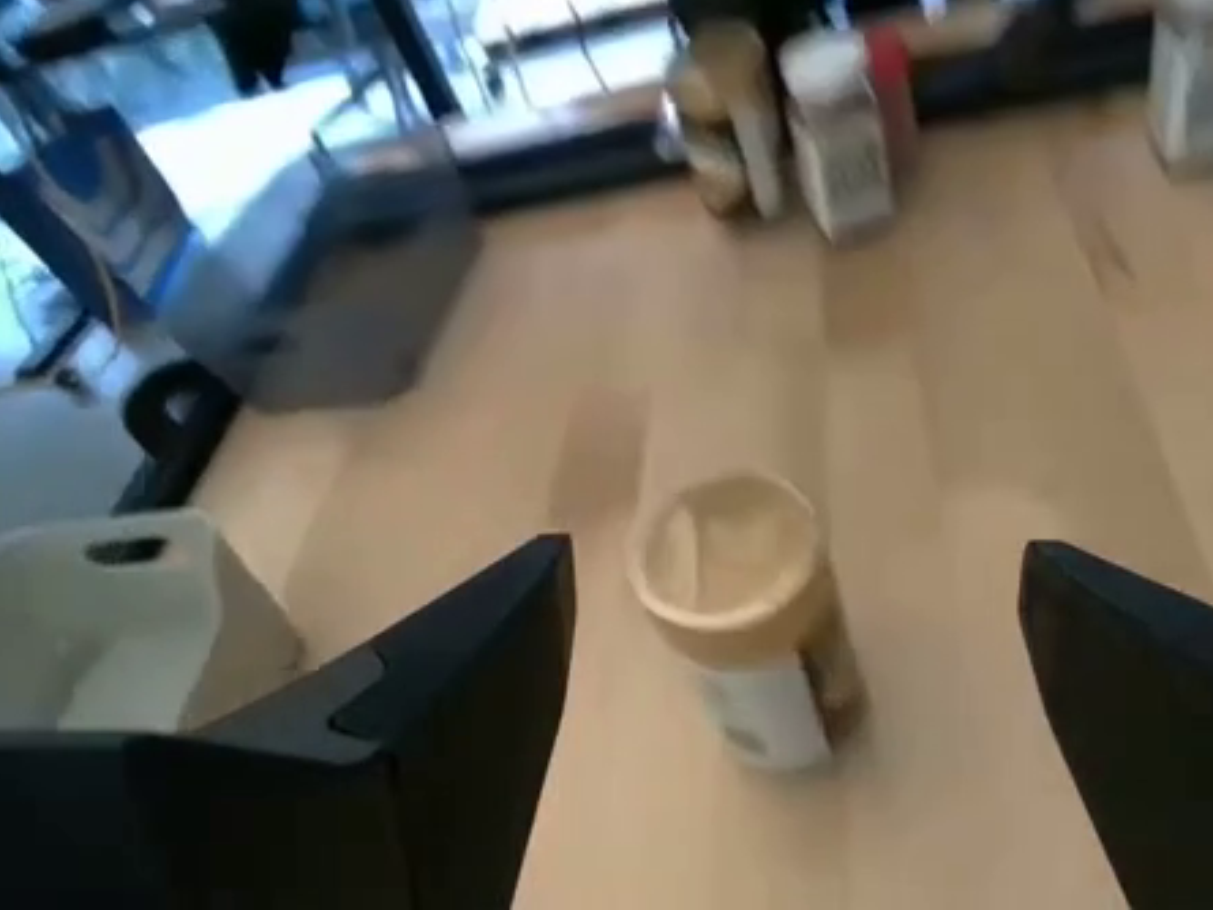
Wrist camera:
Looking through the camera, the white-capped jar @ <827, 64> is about 18.2 in away.
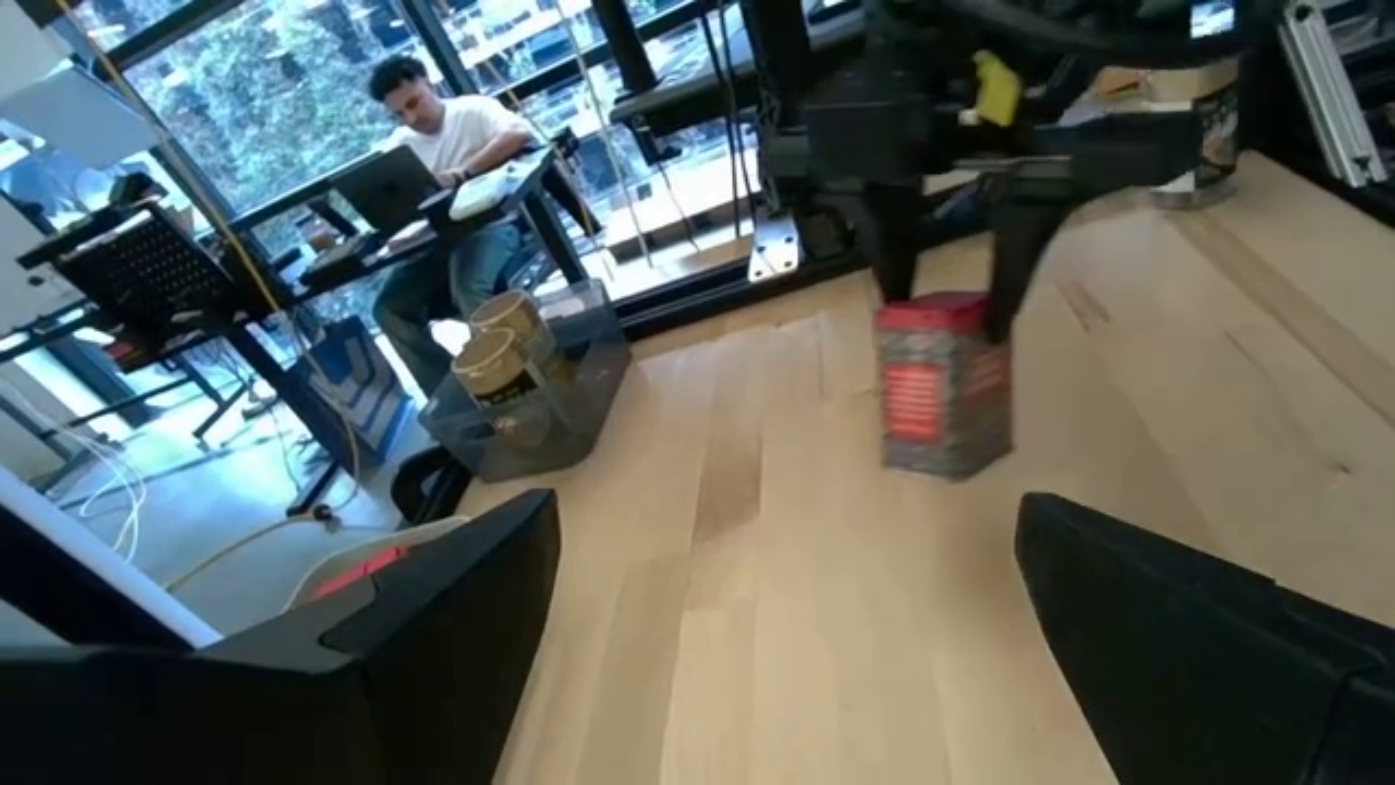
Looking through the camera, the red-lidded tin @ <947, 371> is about 12.6 in away.
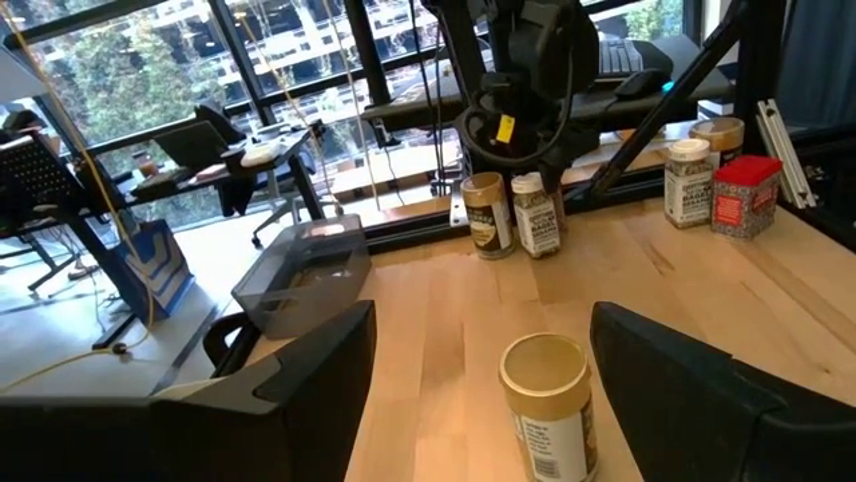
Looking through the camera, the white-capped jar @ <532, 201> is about 21.7 in away.
